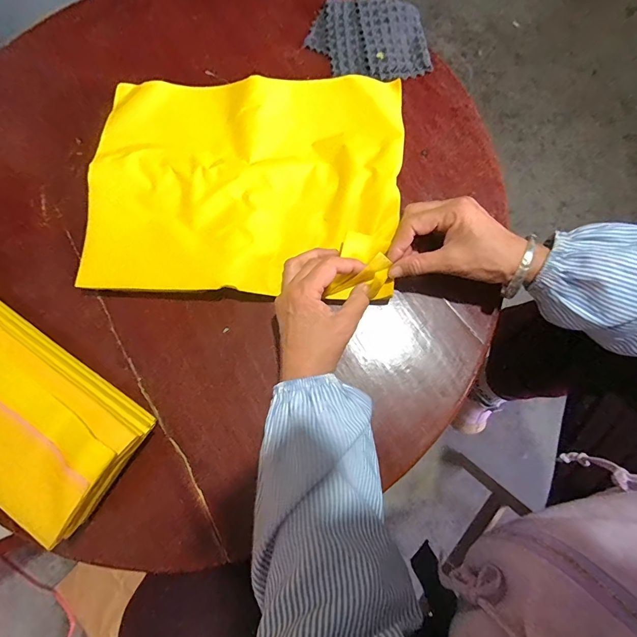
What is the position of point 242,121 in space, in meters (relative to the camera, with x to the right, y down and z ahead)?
(-0.089, -0.231, 0.437)

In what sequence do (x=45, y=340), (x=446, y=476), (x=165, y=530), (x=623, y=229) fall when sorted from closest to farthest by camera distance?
(x=623, y=229)
(x=165, y=530)
(x=45, y=340)
(x=446, y=476)

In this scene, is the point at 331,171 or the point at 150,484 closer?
the point at 150,484

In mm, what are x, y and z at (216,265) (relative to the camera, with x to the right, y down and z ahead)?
(-109, -57, 401)

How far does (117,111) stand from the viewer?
1.462 ft

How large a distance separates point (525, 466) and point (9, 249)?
39.27 inches

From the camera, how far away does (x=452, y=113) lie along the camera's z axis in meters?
0.458

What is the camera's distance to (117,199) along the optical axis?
42.0cm

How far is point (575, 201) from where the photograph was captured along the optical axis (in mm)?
963

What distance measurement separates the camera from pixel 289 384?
0.326 m

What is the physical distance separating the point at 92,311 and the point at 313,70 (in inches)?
15.83

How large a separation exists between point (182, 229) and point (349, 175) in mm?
197

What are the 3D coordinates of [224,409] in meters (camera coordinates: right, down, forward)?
(-0.100, 0.097, 0.394)

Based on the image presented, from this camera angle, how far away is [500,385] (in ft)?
2.183

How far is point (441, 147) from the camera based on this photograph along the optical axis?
0.450m

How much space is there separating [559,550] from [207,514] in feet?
0.987

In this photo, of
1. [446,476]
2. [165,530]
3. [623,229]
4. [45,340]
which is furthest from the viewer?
[446,476]

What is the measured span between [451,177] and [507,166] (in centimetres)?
68.0

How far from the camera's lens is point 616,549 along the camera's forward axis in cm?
21.1

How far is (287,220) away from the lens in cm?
41.6

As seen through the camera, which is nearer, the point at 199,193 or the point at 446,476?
the point at 199,193

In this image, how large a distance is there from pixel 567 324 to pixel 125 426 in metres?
0.426

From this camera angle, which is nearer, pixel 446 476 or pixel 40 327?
pixel 40 327
